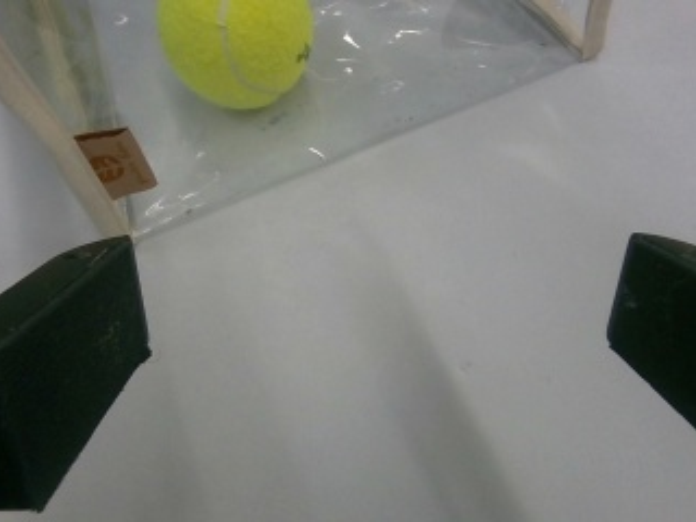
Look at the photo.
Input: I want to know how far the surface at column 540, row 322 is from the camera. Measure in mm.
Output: I'd estimate 177 millimetres.
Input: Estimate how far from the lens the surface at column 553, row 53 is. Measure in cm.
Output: It's roughly 23.7 centimetres from the lens.
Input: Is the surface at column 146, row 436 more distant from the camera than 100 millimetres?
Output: yes
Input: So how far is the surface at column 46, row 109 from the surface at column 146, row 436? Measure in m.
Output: It comes to 0.112 metres.
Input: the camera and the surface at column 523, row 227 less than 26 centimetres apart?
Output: yes
